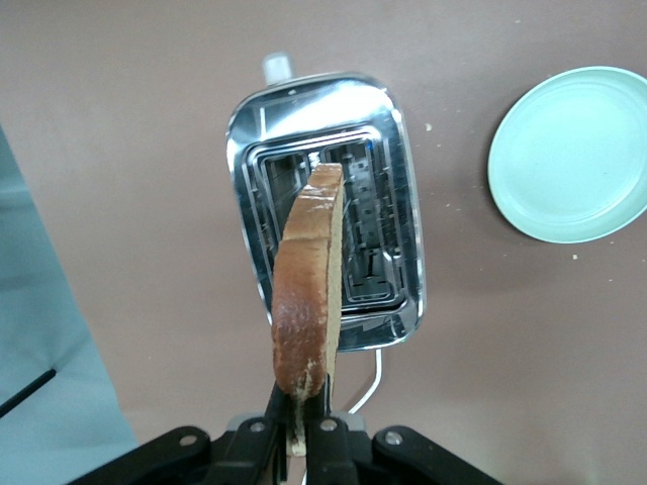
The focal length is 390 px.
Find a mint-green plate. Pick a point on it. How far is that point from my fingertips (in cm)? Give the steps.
Where the fingertips would meet: pixel (302, 395), depth ≈ 16.4 cm
Mint-green plate: pixel (567, 171), depth ≈ 46.4 cm
Forward = object depth − fingertip depth = 46.4 − 16.4 = 30.0 cm
Right of the fingertips ≈ 29.8 cm
Down from the fingertips ≈ -15.3 cm
Total distance = √(forward² + right² + down²) = √(30.0² + 29.8² + (-15.3)²) = 45.0 cm
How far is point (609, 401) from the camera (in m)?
0.560
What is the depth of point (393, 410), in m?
0.609
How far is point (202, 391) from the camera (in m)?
0.639
